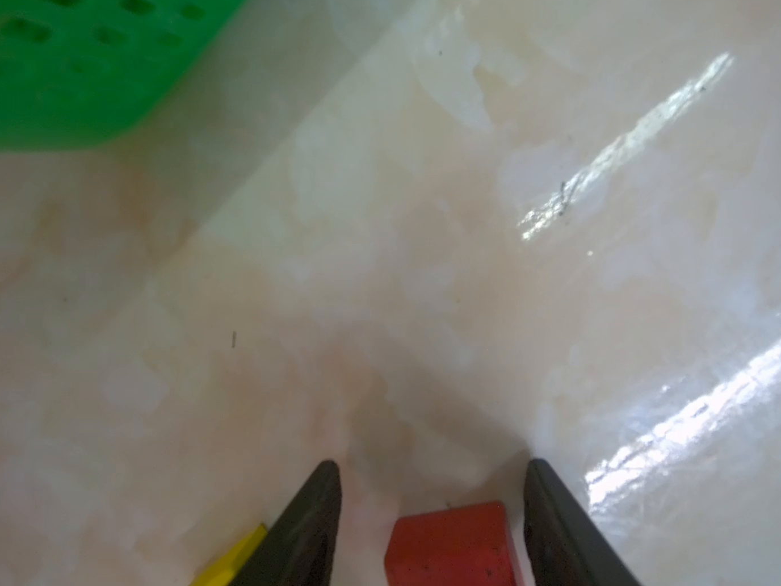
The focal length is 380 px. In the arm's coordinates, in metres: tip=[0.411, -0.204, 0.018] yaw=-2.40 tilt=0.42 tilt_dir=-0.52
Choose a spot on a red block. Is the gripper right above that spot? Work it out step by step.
Red block: at (449, 553)
Going straight down, the gripper lands at: (439, 464)
Offset right in the image: about 0.004 m
Offset up in the image: about -0.012 m
Image right, in the arm's axes = (cos(yaw), sin(yaw)) = (cos(-2.40), sin(-2.40)) = (-0.737, -0.675)
Image up, in the arm's axes = (-sin(yaw), cos(yaw)) = (0.675, -0.737)
Move = offset right * image right + offset up * image up = 0.004 * (-0.737, -0.675) + (-0.012) * (0.675, -0.737) = (-0.011, 0.006) m
New position = tip + move = (0.411, -0.204) + (-0.011, 0.006) = (0.400, -0.198) m
Length of the move = sqrt((-0.011)^2 + 0.006^2) = 0.013 m
Lined up (within 0.02 m)? 0.013 < 0.02, so yes
